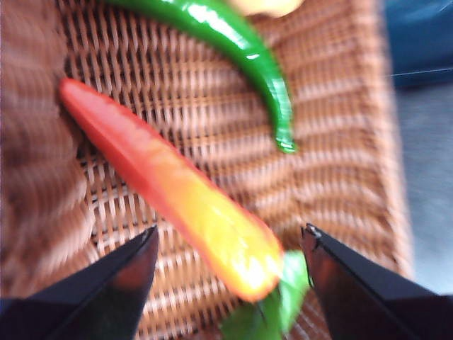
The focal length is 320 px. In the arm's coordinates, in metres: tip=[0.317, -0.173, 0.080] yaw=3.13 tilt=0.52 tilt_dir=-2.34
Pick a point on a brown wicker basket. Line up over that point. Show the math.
Brown wicker basket: at (69, 210)
Going straight down, the gripper lands at: (216, 228)
Error right in the picture ≈ -0.064 m
Error up in the picture ≈ 0.008 m
Picture right, in the arm's axes = (cos(yaw), sin(yaw)) = (cos(3.13), sin(3.13)) = (-1.000, 0.012)
Picture up, in the arm's axes = (-sin(yaw), cos(yaw)) = (-0.012, -1.000)
Move = error right × picture right + error up × picture up = -0.064 × (-1.000, 0.012) + 0.008 × (-0.012, -1.000) = (0.064, -0.009) m
Goal = tip + move = (0.317, -0.173) + (0.064, -0.009) = (0.381, -0.182) m
Distance to move = √(0.064² + (-0.009)²) = 0.065 m
Lined up before the move (within 0.02 m)? 0.065 ≥ 0.02, so no
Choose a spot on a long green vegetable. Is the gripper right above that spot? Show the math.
Long green vegetable: at (209, 20)
Going straight down, the gripper lands at: (216, 228)
Error right in the picture ≈ 0.002 m
Error up in the picture ≈ 0.104 m
Picture right, in the arm's axes = (cos(yaw), sin(yaw)) = (cos(3.13), sin(3.13)) = (-1.000, 0.012)
Picture up, in the arm's axes = (-sin(yaw), cos(yaw)) = (-0.012, -1.000)
Move = error right × picture right + error up × picture up = 0.002 × (-1.000, 0.012) + 0.104 × (-0.012, -1.000) = (-0.003, -0.104) m
Goal = tip + move = (0.317, -0.173) + (-0.003, -0.104) = (0.314, -0.277) m
Distance to move = √((-0.003)² + (-0.104)²) = 0.104 m
Lined up (within 0.02 m)? 0.104 ≥ 0.02, so no
